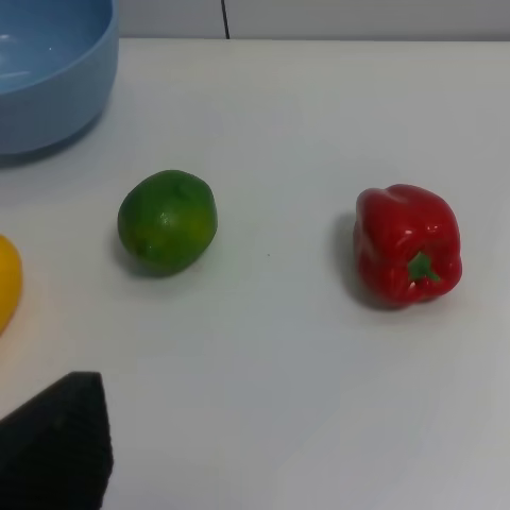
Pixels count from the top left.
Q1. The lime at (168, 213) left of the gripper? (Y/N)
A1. Y

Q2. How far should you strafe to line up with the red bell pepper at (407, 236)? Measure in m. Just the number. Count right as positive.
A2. 0.043

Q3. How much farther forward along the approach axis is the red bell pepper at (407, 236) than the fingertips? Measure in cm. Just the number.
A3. 30.2

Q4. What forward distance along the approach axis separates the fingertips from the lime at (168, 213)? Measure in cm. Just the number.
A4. 32.3

